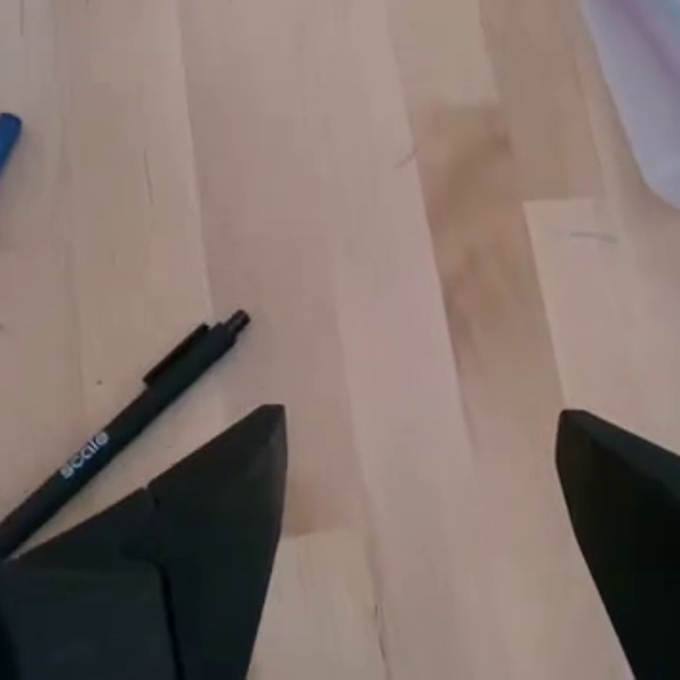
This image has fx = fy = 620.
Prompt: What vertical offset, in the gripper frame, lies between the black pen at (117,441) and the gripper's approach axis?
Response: 5.0 cm down

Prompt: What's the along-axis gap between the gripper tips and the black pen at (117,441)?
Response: Approximately 8.3 cm

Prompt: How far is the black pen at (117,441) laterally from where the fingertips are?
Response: 8.9 cm to the left

